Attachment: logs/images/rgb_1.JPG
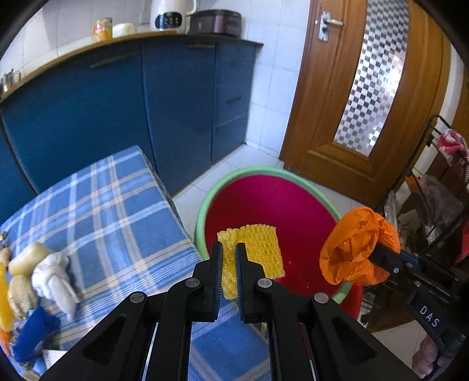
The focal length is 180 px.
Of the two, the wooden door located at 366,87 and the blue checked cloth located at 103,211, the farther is the wooden door.
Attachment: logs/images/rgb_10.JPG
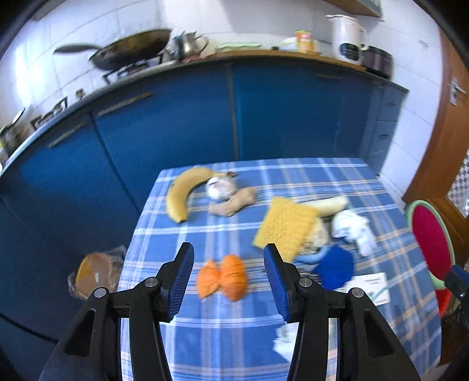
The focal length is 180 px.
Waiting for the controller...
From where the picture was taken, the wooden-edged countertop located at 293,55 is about 37.9 centimeters away.
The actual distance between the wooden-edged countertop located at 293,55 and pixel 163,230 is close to 56.8 centimeters.
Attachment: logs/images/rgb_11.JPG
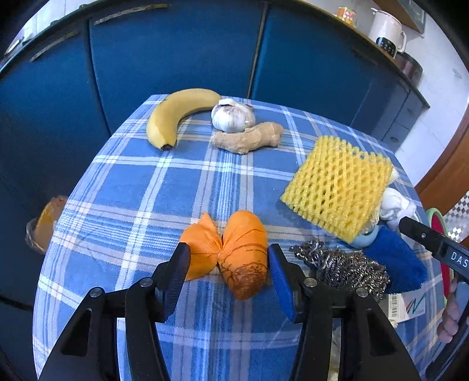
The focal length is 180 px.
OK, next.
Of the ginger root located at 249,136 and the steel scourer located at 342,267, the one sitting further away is the ginger root.
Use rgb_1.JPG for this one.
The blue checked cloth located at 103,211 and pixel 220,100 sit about 84.7 centimeters from each other.
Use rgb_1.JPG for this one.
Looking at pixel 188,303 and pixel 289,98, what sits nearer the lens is pixel 188,303.
